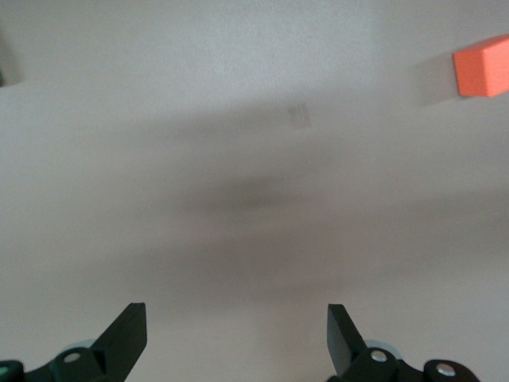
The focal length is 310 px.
does the gripper need to shift left to line up with the red block
[A] No
[B] Yes
A
In the gripper's own coordinates, how far up or down is the red block from its approach axis?
[A] up 180 millimetres
[B] down 180 millimetres
A
From the fingertips, how far forward (along the gripper axis) is the red block?
[A] 696 millimetres
[B] 164 millimetres
[C] 265 millimetres
[D] 430 millimetres
B
